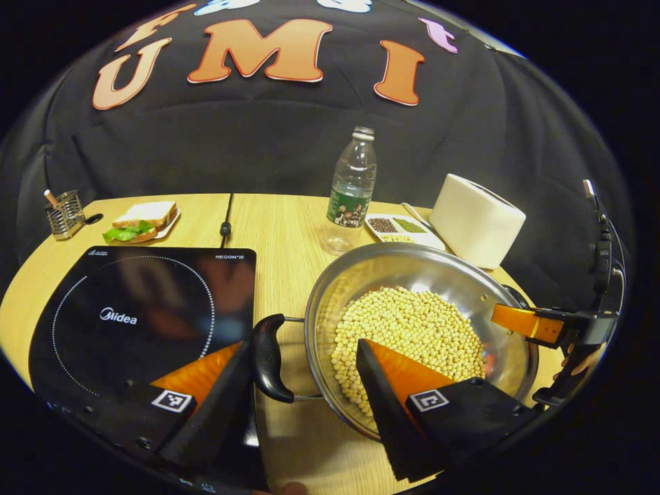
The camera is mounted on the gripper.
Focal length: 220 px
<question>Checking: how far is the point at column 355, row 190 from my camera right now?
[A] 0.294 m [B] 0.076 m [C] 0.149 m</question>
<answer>A</answer>
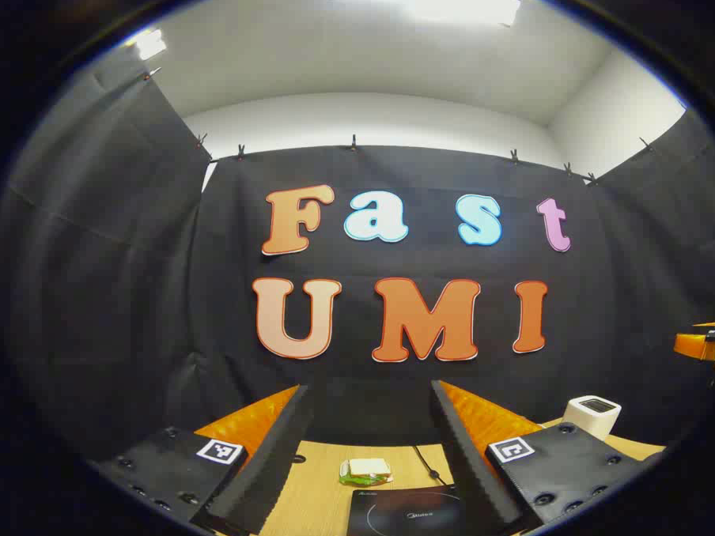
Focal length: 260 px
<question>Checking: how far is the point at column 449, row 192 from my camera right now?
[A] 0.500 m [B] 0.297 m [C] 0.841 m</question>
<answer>C</answer>
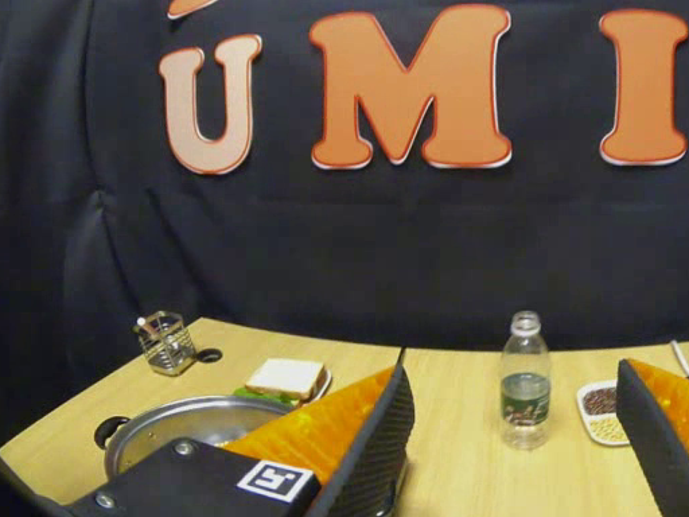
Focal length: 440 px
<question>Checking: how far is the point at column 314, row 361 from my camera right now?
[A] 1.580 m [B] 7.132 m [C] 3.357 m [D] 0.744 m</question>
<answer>D</answer>
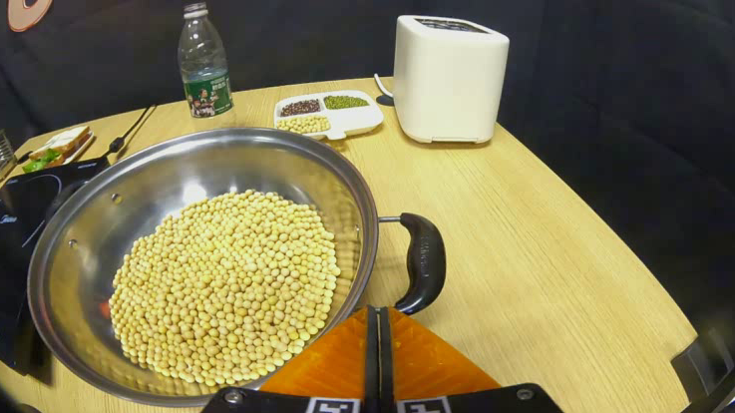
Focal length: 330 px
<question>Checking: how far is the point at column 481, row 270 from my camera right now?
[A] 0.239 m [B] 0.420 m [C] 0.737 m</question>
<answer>A</answer>
